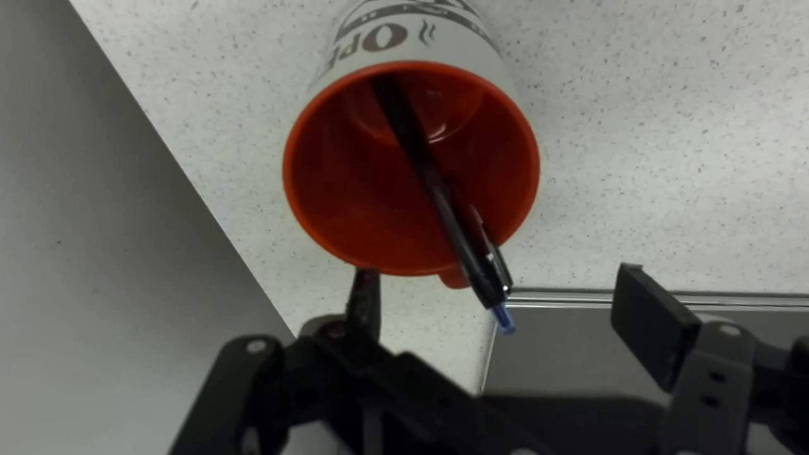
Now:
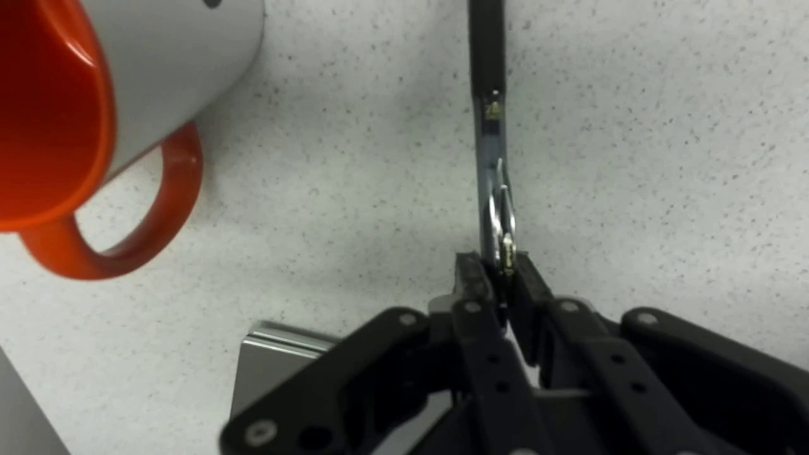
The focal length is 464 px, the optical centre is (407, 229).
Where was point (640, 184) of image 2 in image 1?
out of view
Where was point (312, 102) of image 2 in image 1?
[553, 114]
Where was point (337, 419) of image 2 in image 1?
on the gripper
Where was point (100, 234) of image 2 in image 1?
hidden
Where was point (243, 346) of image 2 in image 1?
hidden
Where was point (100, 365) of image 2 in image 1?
hidden
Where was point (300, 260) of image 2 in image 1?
[538, 234]
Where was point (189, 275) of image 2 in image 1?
hidden
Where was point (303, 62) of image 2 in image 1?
[547, 87]
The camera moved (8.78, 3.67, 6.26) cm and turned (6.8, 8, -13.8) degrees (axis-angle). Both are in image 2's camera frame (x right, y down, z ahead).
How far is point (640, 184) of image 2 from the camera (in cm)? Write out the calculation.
Match in image 1: out of view, so can't triangulate
Depth by eye: about 19.9 cm
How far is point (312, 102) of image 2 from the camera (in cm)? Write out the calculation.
Match in image 1: (553, 114)
Lens distortion: small
Without the rotation = (553, 114) rotated by (-6.8, -8, 13.8) degrees = (498, 202)
Parallax in x = 498 - 312 = 186 px
Pixels from centre = 498 - 407 = 91 px
Depth = (focal length * move right - pixels from centre * move ahead) / parallax = (464 * 8.78 - 91 * 6.26) / 186 = (4073.92 - 569.66) / 186 = 3504.26 / 186 = 18.8 cm
